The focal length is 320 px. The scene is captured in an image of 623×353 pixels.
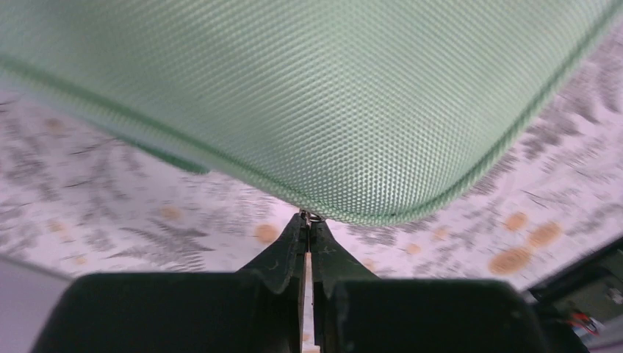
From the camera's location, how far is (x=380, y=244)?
29.0 cm

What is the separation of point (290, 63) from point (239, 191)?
175 mm

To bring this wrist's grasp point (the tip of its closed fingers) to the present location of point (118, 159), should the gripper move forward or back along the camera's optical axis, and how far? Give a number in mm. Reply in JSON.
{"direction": "forward", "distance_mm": 78}

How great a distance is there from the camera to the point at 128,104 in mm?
86

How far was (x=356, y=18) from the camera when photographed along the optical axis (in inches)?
3.33

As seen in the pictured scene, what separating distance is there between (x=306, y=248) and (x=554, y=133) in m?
0.23

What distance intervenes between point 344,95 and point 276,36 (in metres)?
0.02

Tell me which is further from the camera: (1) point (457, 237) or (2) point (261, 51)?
(1) point (457, 237)

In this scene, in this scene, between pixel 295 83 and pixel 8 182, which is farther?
pixel 8 182

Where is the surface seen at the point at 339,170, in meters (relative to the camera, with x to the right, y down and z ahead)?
(0.008, -0.003, 0.099)

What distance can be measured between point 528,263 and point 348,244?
188 millimetres

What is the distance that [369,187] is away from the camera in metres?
0.10

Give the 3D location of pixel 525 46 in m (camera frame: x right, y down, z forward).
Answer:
(0.060, -0.038, 0.088)

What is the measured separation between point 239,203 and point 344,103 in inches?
7.17

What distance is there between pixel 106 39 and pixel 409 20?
0.262 feet

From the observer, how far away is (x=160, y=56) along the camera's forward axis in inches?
3.25

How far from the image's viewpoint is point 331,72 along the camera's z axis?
88 millimetres

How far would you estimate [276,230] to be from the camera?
0.27m

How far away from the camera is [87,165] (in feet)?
0.75

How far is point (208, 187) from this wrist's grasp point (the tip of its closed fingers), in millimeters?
125

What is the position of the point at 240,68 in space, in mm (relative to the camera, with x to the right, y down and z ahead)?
(-19, -30, 84)

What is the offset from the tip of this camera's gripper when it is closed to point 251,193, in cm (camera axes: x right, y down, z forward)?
(-4.6, -0.8, 10.1)

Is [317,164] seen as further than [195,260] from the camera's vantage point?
No

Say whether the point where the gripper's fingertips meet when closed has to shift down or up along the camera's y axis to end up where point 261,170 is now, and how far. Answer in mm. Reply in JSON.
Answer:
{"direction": "up", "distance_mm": 21}

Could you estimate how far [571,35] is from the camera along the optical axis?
88 mm
